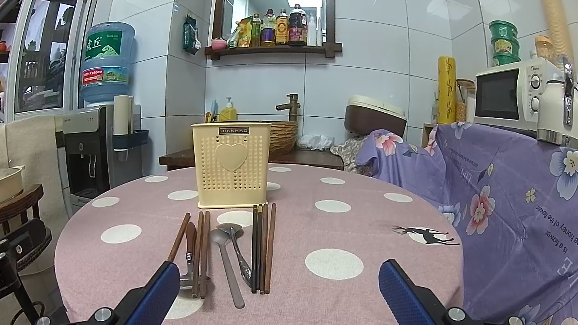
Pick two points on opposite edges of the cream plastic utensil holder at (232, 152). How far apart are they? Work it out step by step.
Real span ~ 12.9 cm
Edge pixels: (195, 166), (267, 163)
Span in the image = sqrt((267 - 195)**2 + (166 - 163)**2) = 72 px
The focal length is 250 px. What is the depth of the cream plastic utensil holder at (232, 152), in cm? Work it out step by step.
Distance = focal length * real span / span in the image = 250 * 12.9 / 72 = 44.8 cm
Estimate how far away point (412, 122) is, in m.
1.201
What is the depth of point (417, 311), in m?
0.070
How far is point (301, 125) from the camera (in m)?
1.322
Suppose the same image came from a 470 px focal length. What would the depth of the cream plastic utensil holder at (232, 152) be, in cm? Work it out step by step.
Distance = focal length * real span / span in the image = 470 * 12.9 / 72 = 84.2 cm
